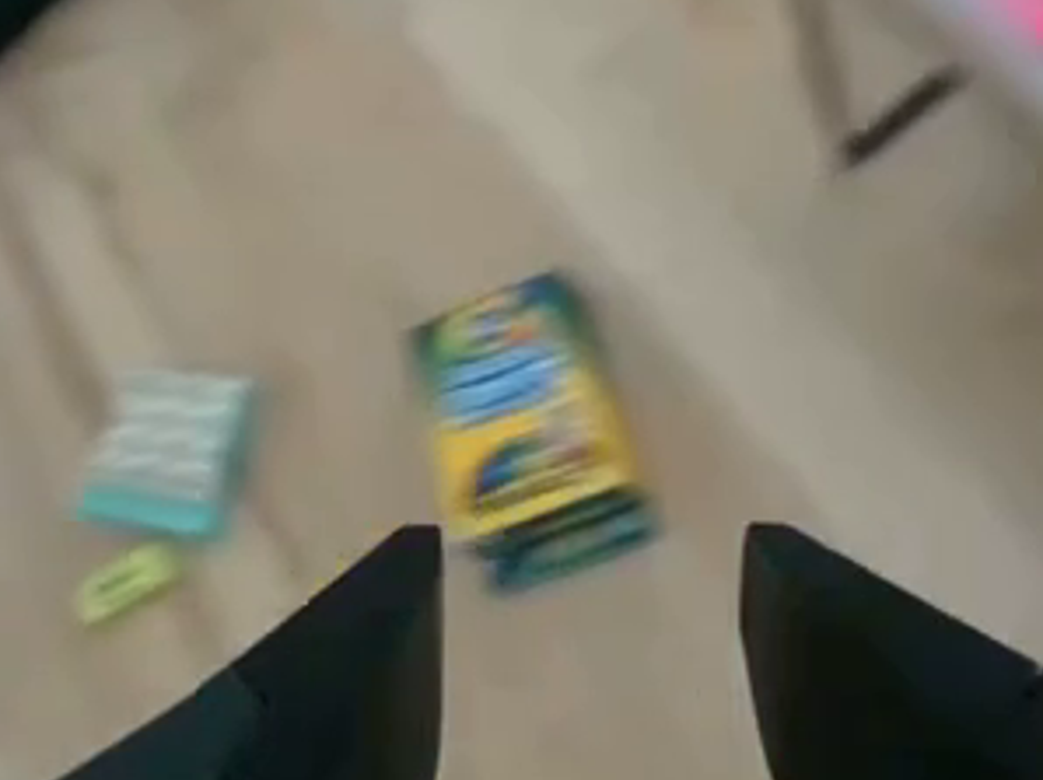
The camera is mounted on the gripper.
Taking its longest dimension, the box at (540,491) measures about 0.117 metres.
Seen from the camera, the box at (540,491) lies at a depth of 0.437 metres.
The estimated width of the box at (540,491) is 0.077 metres.
